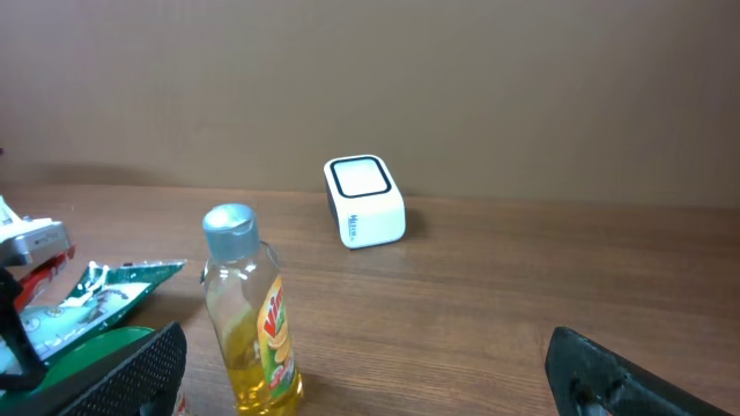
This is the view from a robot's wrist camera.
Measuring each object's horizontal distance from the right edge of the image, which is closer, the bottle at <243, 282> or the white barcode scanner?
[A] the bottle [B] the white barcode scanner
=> B
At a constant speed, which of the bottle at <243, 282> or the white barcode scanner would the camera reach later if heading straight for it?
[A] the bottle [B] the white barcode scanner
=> B
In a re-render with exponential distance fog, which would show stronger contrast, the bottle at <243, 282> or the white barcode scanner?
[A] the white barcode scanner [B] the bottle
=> B
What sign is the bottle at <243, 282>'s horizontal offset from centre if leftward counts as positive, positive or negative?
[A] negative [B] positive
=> B
